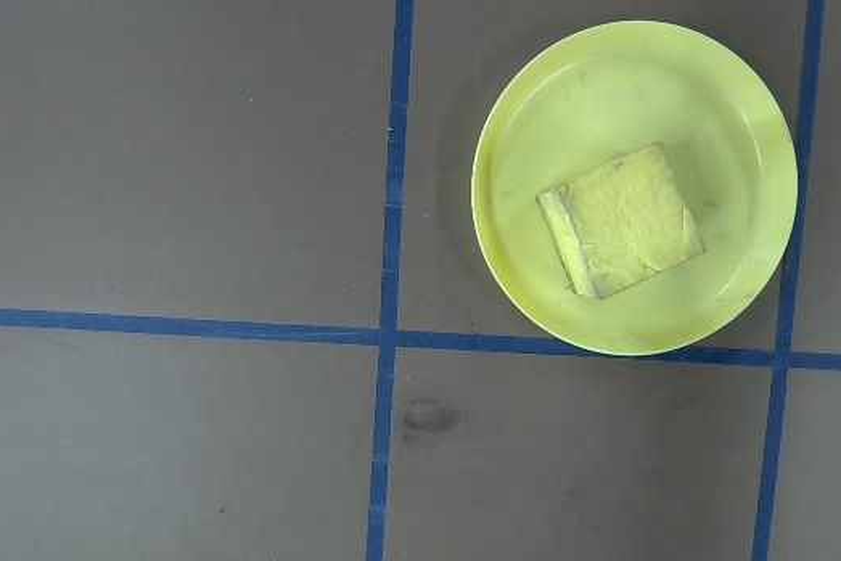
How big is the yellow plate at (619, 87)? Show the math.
True size ≈ 18.6 cm
Edge pixels: (634, 21), (634, 354)
Apparent size = 354 - 21 = 333 px
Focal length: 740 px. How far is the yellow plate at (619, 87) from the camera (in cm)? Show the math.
Distance from the camera = focal length · true size / apparent size = 740 · 18.6 / 333 = 41.3 cm
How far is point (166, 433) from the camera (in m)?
0.441
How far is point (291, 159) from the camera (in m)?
0.428
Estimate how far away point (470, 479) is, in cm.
45.2
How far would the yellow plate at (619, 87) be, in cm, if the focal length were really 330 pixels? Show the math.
Distance from the camera = focal length · true size / apparent size = 330 · 18.6 / 333 = 18.4 cm
